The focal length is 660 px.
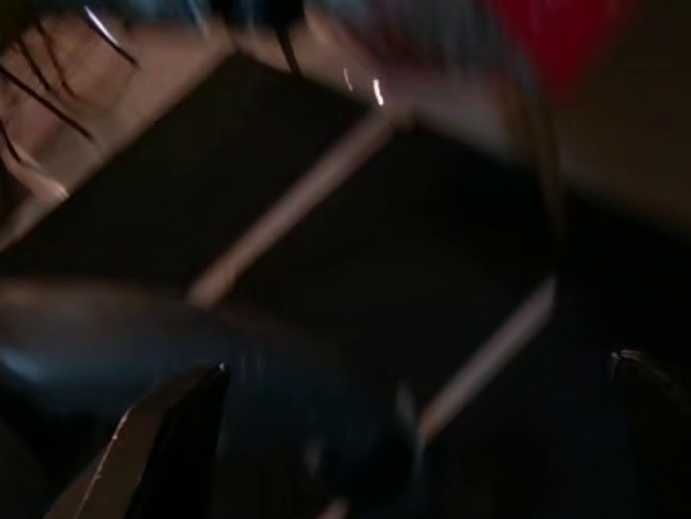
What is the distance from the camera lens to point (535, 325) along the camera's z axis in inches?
34.11

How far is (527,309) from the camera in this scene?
88.1 cm

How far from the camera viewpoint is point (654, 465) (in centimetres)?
9.1

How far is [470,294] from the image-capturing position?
0.932m

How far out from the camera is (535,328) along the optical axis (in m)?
0.866

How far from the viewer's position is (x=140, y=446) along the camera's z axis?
0.081 metres

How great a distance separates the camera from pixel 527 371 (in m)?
0.850

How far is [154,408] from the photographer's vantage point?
0.290 ft

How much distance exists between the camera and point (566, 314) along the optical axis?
859 mm
